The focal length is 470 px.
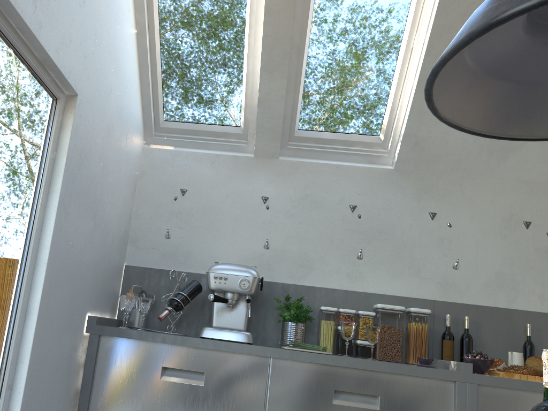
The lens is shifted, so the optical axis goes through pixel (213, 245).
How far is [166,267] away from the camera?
3249 millimetres

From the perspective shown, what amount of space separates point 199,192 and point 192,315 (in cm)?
87

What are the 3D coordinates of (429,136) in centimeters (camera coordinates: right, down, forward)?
(142, -72, 309)

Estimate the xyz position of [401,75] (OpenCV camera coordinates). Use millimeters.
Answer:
(1208, -1098, 3027)

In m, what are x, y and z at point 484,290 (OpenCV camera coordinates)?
(1.75, 0.29, 3.05)

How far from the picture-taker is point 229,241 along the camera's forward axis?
325cm

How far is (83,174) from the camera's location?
240cm

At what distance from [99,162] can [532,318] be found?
2.84m

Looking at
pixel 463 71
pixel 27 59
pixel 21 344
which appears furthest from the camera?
pixel 21 344

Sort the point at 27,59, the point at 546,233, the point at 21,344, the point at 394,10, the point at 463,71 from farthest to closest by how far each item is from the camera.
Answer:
the point at 546,233, the point at 394,10, the point at 21,344, the point at 27,59, the point at 463,71

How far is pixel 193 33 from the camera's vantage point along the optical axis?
3098 mm

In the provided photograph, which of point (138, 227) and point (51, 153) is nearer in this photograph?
point (51, 153)

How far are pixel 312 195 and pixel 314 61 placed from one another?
0.88m

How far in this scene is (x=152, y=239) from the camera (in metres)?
3.30

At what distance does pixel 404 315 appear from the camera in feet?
10.00

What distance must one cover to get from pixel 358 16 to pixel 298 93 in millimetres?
580

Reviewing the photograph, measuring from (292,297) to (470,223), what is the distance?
130cm

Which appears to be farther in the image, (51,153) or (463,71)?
(51,153)

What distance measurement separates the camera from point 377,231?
3180 millimetres

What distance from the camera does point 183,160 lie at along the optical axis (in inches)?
134

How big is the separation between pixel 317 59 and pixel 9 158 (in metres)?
2.12

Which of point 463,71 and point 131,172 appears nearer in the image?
point 463,71

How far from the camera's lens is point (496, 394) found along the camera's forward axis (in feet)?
7.95
